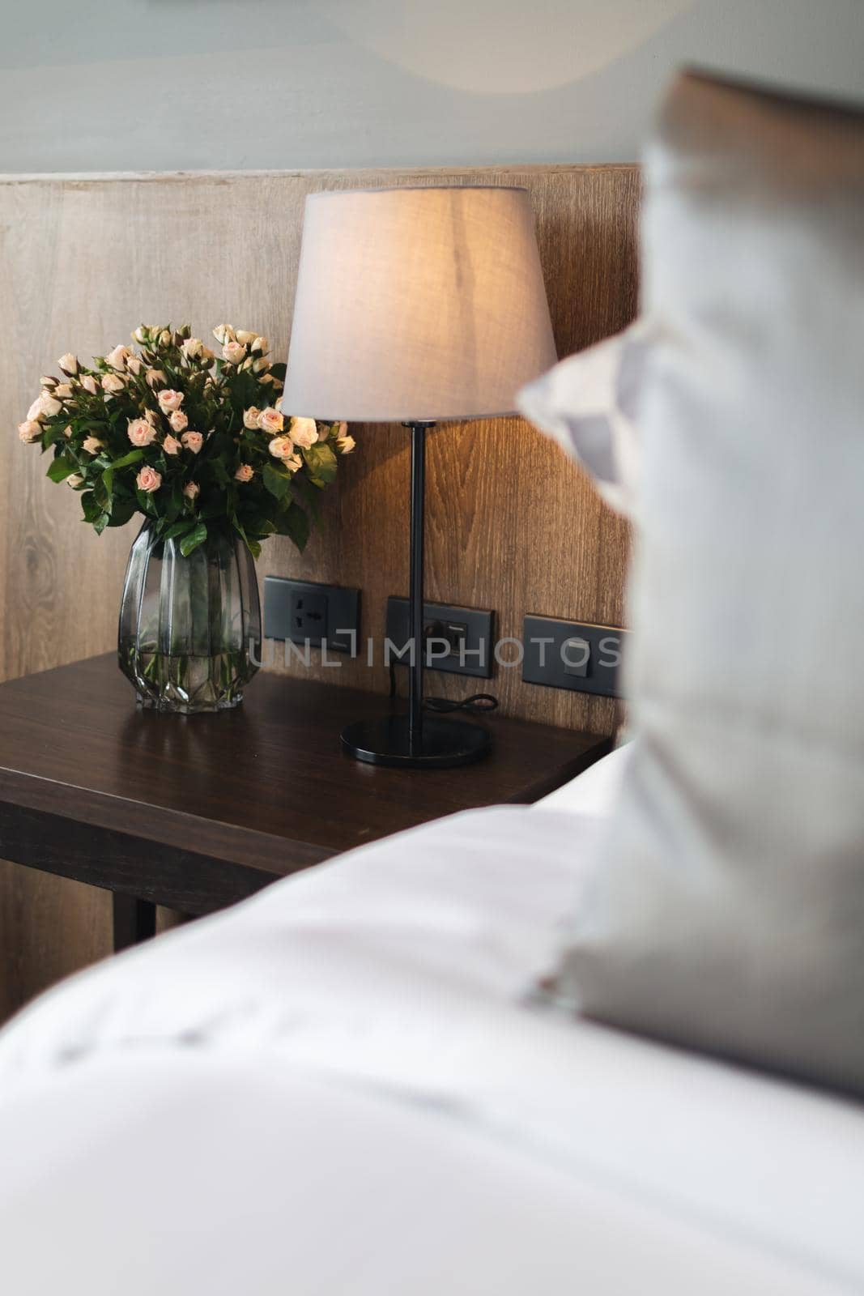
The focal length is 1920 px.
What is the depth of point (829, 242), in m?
1.043
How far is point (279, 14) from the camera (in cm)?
199.6
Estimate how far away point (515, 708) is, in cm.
197.9
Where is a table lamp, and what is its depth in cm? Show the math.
Position in the image: (417, 367)
Endpoints: (412, 766), (417, 191)
Size in the image = √((417 - 412)² + (766 - 191)²) = 575 px
True size ≈ 51.3 cm
Distance from the camera = focal length · true size / size in the image = 1920 · 51.3 / 575 = 171.3 cm
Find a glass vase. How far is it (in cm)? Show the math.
Position in the image: (188, 622)
Endpoints: (188, 713), (211, 529)
Size in the image = √((211 - 188)² + (713 - 529)²) = 185 px
True size ≈ 18.7 cm
Distance from the camera = focal length · true size / size in the image = 1920 · 18.7 / 185 = 194.1 cm
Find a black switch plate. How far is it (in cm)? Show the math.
Position in the image: (572, 654)
Endpoints: (525, 645), (618, 665)
Size in the image = √((618 - 525)² + (665 - 645)²) = 95 px
True size ≈ 9.6 cm
Distance from the camera = focal length · true size / size in the image = 1920 · 9.6 / 95 = 194.0 cm
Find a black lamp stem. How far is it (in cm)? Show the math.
Position in the image: (417, 727)
Endpoints: (414, 769), (417, 421)
Size in the image = √((417 - 414)² + (769 - 421)²) = 348 px
True size ≈ 33.5 cm
Distance from the camera = focal length · true size / size in the image = 1920 · 33.5 / 348 = 184.8 cm
